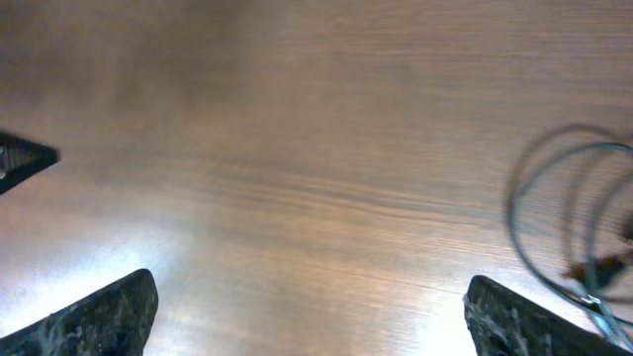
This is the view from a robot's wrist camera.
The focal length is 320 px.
Estimate the camera's range to point 146,177. about 0.425 m
the depth at point 346,59? about 0.365 m
Does the camera see point 81,61 from a shorter distance than point 468,234? no
Need to know the nearer one: point 260,296 or point 146,293. point 146,293
distance from point 81,61 to point 260,296? about 0.408 m
Point 39,178 is how far from the camera? about 0.467 m
Length of the straight line joining point 146,293 and point 146,177? about 0.382 m
